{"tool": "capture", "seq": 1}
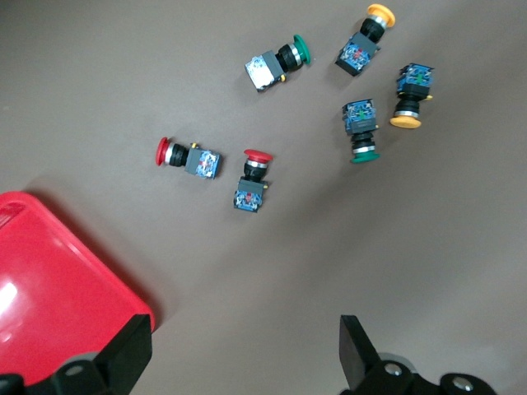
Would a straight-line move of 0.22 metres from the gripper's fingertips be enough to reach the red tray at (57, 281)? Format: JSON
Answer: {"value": false}
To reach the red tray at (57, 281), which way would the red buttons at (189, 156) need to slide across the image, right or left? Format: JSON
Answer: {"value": "left"}
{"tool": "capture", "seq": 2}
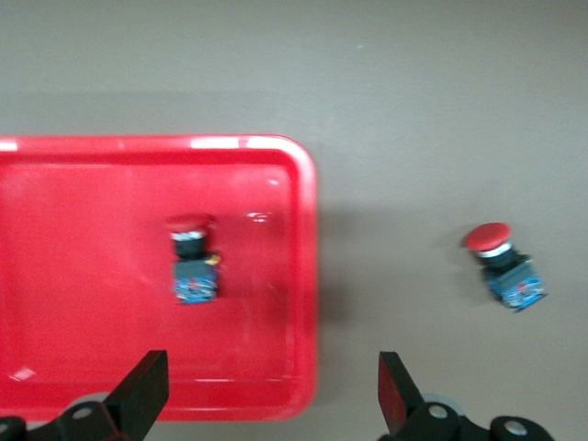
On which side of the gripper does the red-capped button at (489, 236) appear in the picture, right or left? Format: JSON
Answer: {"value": "right"}
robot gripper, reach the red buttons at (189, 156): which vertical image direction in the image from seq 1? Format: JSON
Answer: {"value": "up"}
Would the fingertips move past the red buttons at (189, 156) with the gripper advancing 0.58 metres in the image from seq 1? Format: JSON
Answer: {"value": true}
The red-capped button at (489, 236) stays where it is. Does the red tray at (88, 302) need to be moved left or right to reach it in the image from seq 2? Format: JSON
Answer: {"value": "right"}
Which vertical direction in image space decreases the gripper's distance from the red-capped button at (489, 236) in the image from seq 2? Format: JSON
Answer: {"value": "up"}
